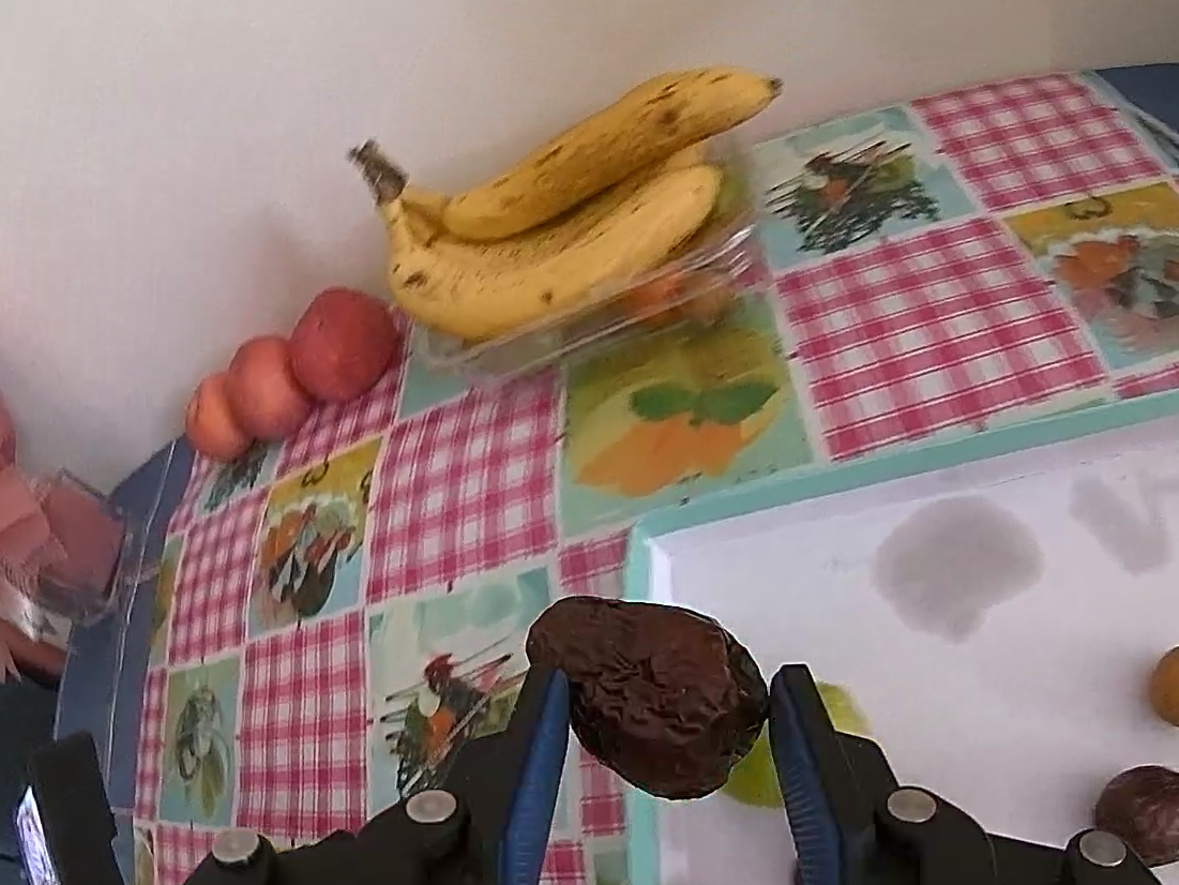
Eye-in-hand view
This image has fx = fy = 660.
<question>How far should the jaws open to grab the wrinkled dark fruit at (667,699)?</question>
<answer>3.3 centimetres</answer>
